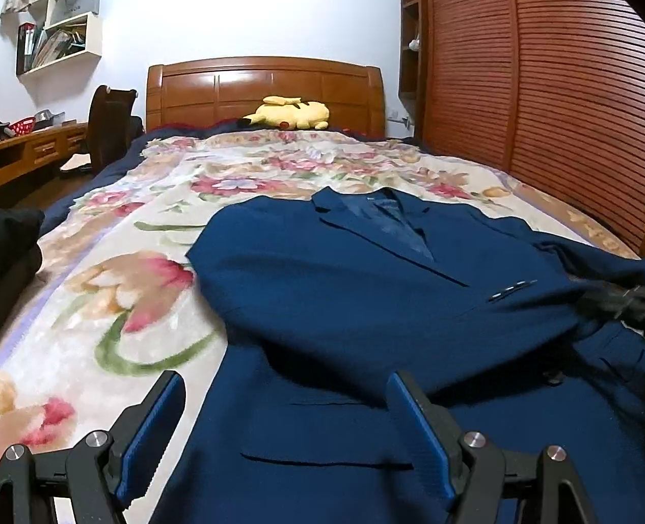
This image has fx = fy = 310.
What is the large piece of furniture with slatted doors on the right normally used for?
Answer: Storing clothes
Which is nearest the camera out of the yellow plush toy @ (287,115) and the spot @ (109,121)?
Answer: the spot @ (109,121)
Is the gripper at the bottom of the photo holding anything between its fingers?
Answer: No, its fingers are open with nothing gripped between them.
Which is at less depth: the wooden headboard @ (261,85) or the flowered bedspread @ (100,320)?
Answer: the flowered bedspread
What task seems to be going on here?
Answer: A jacket laid out on a bed seems to be being folded or arranged.
